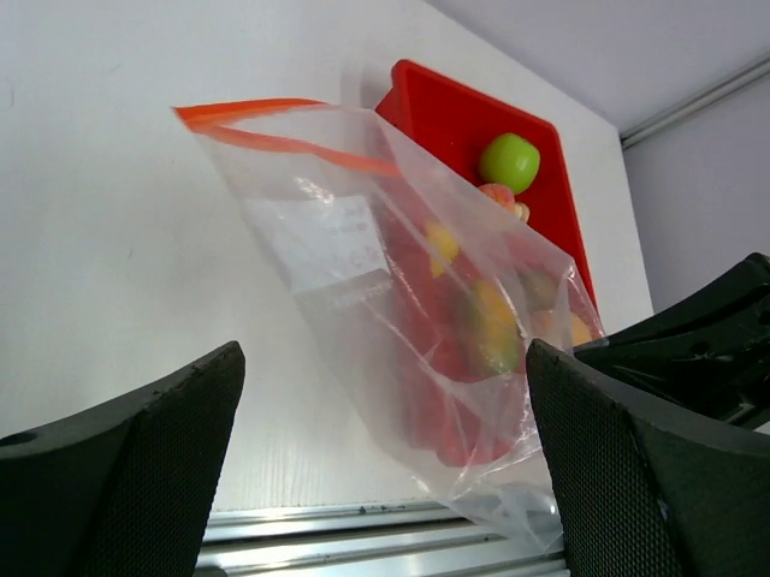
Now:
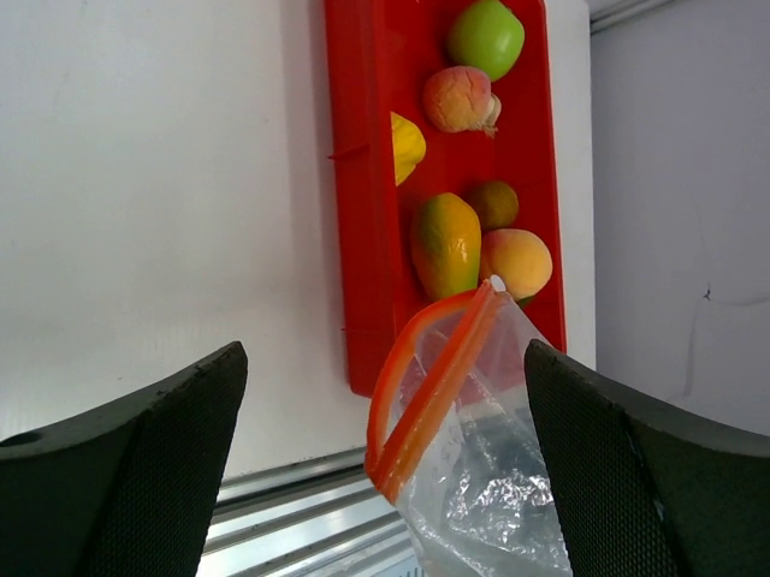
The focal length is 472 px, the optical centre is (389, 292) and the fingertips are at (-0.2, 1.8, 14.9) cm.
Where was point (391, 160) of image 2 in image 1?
[428, 258]
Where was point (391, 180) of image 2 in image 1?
[429, 274]
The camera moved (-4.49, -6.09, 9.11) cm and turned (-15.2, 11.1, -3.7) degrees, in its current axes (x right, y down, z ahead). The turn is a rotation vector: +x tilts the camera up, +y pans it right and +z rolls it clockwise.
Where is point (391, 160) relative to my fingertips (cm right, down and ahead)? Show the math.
In image 1: (428, 258)
Lens distortion: small
With the camera's turn undone = (428, 258) rotated by (15.2, -11.1, 3.7) degrees = (342, 126)
Shift in x = 342 − 391 = -49 px
Pixels from centre = 342 − 389 = -47 px
Depth = (focal length × move right − pixels from centre × move ahead) / shift = (472 × (-4.49) − (-47) × 9.11) / (-49) = (-2119.28 − (-428.17)) / (-49) = -1691.11 / (-49) = 34.5 cm
Right of the camera = (x − centre x) × depth / focal length = (391 − 389) × 34.5 / 472 = 0.1 cm
Down from the camera = (y − centre y) × depth / focal length = (160 − 292) × 34.5 / 472 = -9.6 cm
From the fingertips = (right, down, depth) − fingertips = (0.1, -9.6, 34.5) − (-0.2, 1.8, 14.9) = (0.3, -11.4, 19.6) cm
Would the fingertips close on that exact spot? no
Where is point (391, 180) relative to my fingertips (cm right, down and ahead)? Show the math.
In image 1: (429, 274)
Lens distortion: small
With the camera's turn undone = (429, 274) rotated by (15.2, -11.1, 3.7) degrees = (342, 143)
Shift in x = 342 − 391 = -49 px
Pixels from centre = 342 − 389 = -47 px
Depth = (focal length × move right − pixels from centre × move ahead) / shift = (472 × (-4.49) − (-47) × 9.11) / (-49) = (-2119.28 − (-428.17)) / (-49) = -1691.11 / (-49) = 34.5 cm
Right of the camera = (x − centre x) × depth / focal length = (391 − 389) × 34.5 / 472 = 0.1 cm
Down from the camera = (y − centre y) × depth / focal length = (180 − 292) × 34.5 / 472 = -8.2 cm
From the fingertips = (right, down, depth) − fingertips = (0.1, -8.2, 34.5) − (-0.2, 1.8, 14.9) = (0.3, -10.0, 19.6) cm
Would the fingertips close on that exact spot? no
